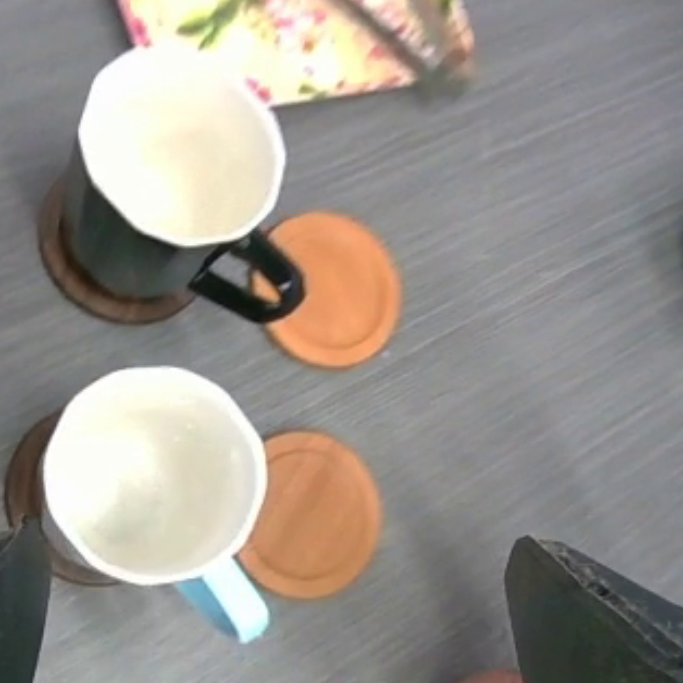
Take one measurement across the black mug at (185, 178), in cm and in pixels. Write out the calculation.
True size ≈ 8.2 cm
Edge pixels: (72, 158), (277, 196)
Size in the image = √((277 - 72)² + (196 - 158)²) = 208 px
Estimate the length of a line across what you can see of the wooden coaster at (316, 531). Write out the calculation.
True size ≈ 8.6 cm
Edge pixels: (298, 596), (334, 439)
Size in the image = √((334 - 298)² + (596 - 439)²) = 161 px
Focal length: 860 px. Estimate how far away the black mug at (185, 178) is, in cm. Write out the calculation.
Distance = focal length · true size / size in the image = 860 · 8.2 / 208 = 33.9 cm
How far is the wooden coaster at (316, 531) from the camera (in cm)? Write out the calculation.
Distance = focal length · true size / size in the image = 860 · 8.6 / 161 = 45.9 cm
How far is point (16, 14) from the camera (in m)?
0.440
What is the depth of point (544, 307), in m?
0.540
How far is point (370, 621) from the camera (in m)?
0.468
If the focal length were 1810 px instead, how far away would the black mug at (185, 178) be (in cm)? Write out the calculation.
Distance = focal length · true size / size in the image = 1810 · 8.2 / 208 = 71.4 cm
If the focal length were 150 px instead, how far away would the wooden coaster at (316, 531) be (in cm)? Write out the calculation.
Distance = focal length · true size / size in the image = 150 · 8.6 / 161 = 8.0 cm
